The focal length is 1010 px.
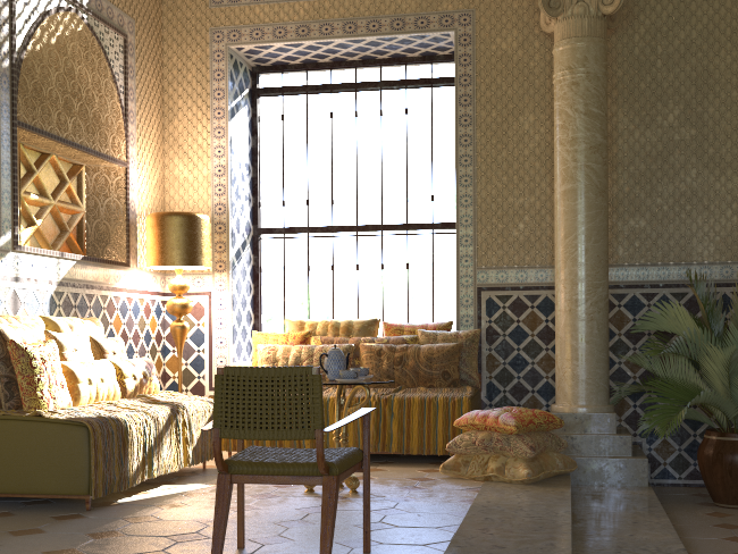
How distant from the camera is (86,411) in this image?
27.2 feet

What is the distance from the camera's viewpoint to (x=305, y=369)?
5.62 metres

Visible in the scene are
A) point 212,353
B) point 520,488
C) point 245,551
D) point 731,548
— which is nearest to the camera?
point 245,551

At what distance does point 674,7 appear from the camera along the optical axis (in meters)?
11.6

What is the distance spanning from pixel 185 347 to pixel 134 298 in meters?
1.12

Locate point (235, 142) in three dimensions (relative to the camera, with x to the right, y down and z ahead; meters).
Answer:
(-1.68, -1.69, 12.84)

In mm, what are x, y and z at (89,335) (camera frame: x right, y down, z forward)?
(-2780, 583, 9970)

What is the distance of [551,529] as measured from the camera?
22.9 ft

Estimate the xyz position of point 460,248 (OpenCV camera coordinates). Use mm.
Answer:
(1081, -337, 11946)

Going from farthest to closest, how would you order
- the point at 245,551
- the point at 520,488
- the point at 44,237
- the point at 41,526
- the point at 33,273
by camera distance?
1. the point at 44,237
2. the point at 33,273
3. the point at 520,488
4. the point at 41,526
5. the point at 245,551

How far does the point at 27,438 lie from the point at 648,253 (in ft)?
23.3

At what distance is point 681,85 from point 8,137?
726cm

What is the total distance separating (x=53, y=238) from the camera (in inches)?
416

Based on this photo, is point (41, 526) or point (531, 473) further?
point (531, 473)

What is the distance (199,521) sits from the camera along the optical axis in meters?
7.38

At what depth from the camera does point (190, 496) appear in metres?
8.56

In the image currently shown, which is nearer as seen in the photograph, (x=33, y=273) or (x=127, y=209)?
(x=33, y=273)

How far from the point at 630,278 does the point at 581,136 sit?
1821 millimetres

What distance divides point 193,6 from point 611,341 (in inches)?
258

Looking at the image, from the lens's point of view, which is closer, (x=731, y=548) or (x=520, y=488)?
(x=731, y=548)

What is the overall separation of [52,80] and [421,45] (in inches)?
185

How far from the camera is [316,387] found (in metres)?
5.61

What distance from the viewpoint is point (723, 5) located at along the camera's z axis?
37.8 ft
